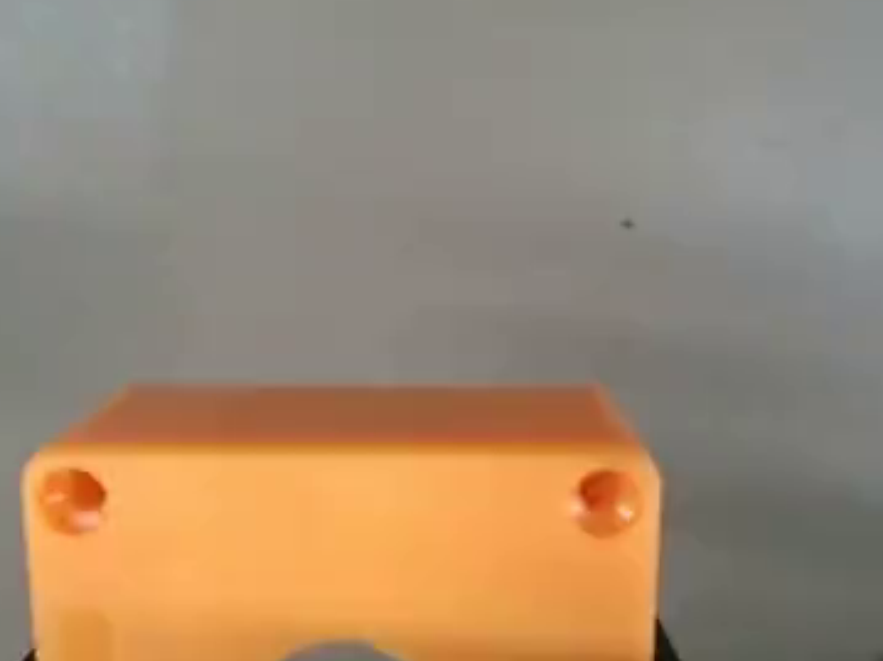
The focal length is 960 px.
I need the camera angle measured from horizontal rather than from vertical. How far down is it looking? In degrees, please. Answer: 78
